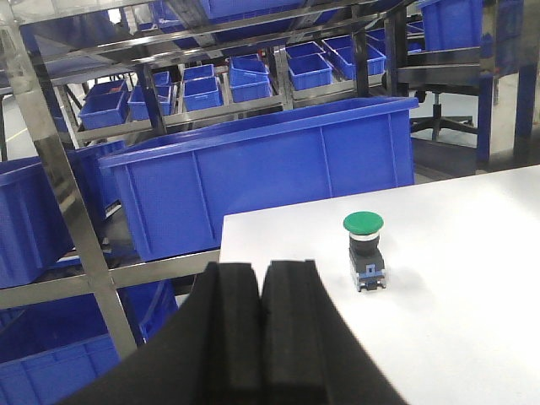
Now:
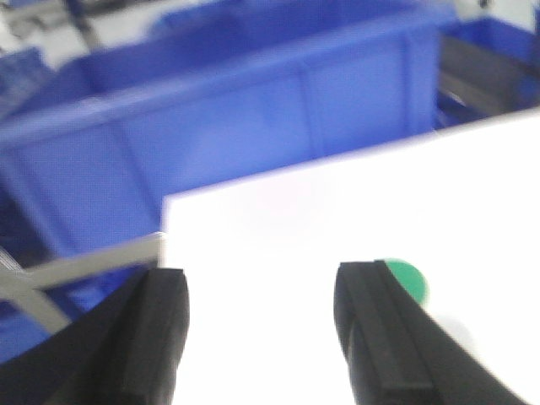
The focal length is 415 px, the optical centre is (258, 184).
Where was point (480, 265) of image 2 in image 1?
[434, 239]
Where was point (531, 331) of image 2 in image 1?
[461, 266]
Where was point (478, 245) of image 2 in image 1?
[435, 230]
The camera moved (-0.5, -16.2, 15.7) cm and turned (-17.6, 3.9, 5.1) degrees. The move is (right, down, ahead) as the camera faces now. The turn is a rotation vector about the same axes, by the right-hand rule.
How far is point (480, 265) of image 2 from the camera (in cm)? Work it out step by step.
Match in image 1: (434, 239)
Lens distortion: small
With the camera's turn undone = (434, 239) rotated by (17.6, -3.9, -5.1) degrees = (402, 96)
Shift in y = 96 - 265 = -169 px
Pixels from centre = 96 - 184 = -88 px
Depth = (focal length * move down - pixels from centre * move ahead) / shift = (415 * (-16.2) - (-88) * 15.7) / (-169) = (-6723 - (-1381.6)) / (-169) = -5341.4 / (-169) = 31.6 cm
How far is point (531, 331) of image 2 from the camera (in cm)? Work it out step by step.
Match in image 1: (461, 266)
Lens distortion: small
With the camera's turn undone = (461, 266) rotated by (17.6, -3.9, -5.1) degrees = (426, 120)
Shift in y = 120 - 331 = -211 px
Pixels from centre = 120 - 184 = -64 px
Depth = (focal length * move down - pixels from centre * move ahead) / shift = (415 * (-16.2) - (-64) * 15.7) / (-211) = (-6723 - (-1004.8)) / (-211) = -5718.2 / (-211) = 27.1 cm
